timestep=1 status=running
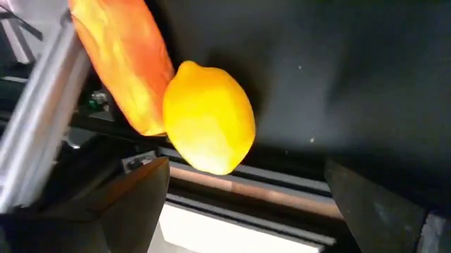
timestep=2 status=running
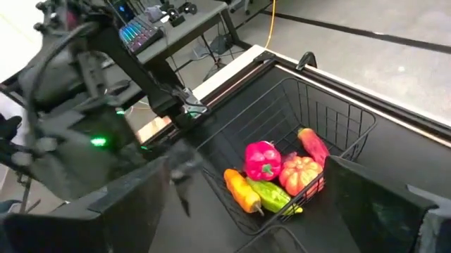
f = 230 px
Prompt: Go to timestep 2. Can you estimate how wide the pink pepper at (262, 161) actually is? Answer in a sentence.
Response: That'd be about 0.070 m.

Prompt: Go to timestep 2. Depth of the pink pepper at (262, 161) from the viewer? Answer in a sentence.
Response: That's 0.432 m.

